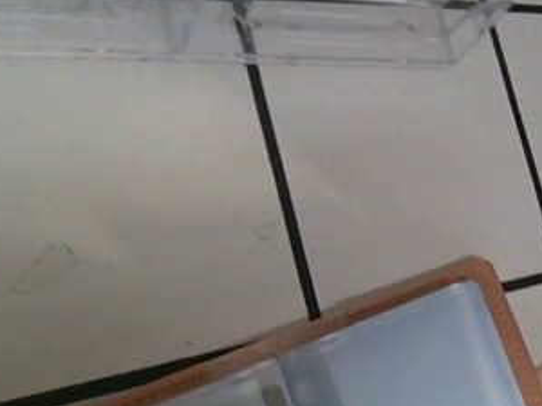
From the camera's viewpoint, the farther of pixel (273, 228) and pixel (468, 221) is pixel (468, 221).
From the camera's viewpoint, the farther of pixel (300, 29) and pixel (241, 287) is pixel (300, 29).
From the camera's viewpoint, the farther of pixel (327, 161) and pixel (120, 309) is pixel (327, 161).
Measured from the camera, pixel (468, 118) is twenty-four centimetres away.
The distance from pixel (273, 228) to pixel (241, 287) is two centimetres.
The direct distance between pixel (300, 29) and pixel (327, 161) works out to four centimetres.
